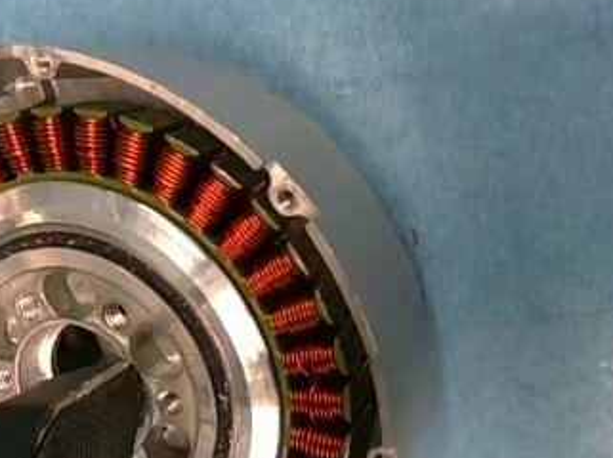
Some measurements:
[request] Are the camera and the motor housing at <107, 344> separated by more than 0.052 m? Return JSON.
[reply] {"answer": true}
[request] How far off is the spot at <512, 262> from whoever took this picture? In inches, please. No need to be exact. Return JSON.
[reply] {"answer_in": 4}
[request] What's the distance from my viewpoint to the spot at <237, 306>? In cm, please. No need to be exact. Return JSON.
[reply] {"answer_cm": 10}
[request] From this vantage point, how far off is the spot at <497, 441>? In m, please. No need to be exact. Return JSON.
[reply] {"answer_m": 0.12}
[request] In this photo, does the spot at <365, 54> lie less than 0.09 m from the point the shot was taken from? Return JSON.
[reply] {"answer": false}
